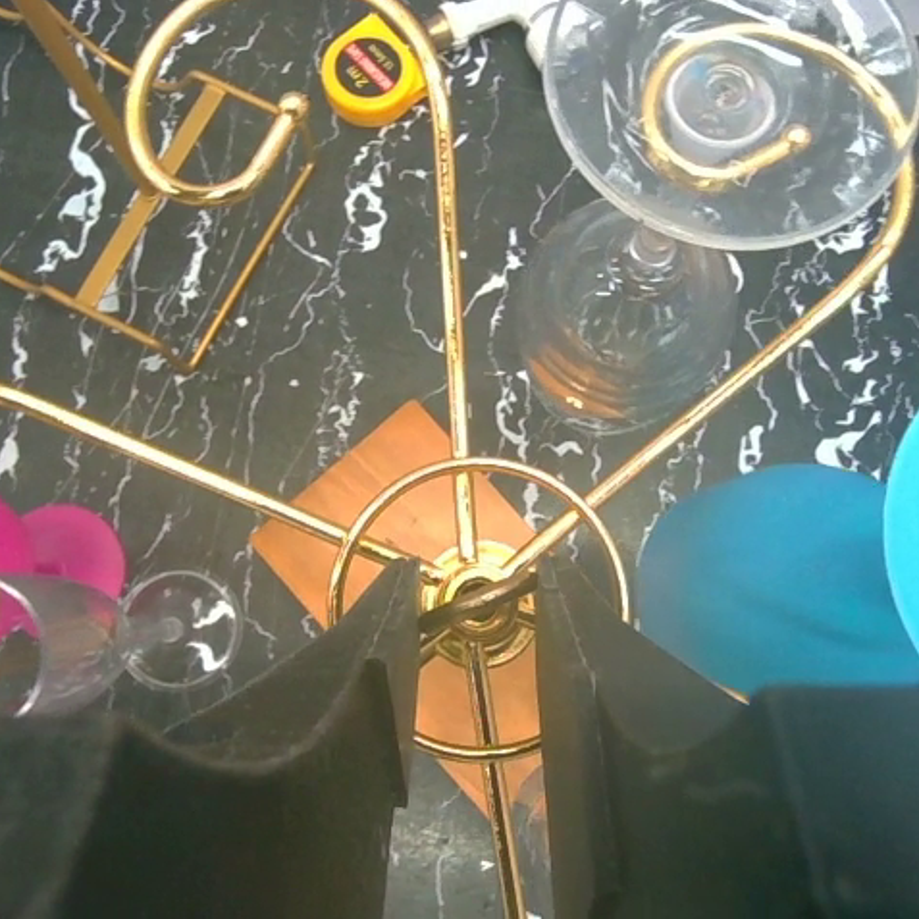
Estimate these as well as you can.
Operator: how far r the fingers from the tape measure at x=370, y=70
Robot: About 438 millimeters.
